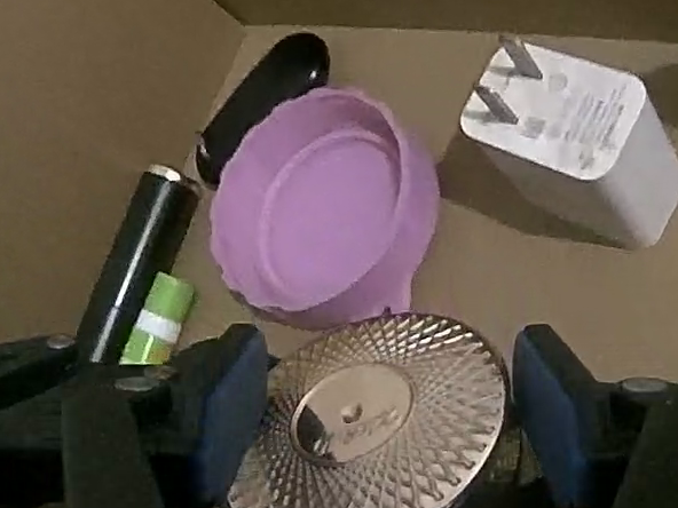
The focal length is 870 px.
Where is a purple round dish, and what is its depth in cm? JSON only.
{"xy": [323, 214], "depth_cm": 29.4}
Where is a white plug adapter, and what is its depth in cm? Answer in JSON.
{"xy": [574, 144], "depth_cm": 21.0}
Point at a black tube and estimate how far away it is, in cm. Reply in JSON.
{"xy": [140, 267], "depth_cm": 29.5}
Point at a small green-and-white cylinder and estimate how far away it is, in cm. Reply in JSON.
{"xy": [158, 324], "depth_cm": 29.4}
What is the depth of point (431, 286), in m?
0.275
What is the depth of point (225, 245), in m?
0.282
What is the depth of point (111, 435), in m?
0.086
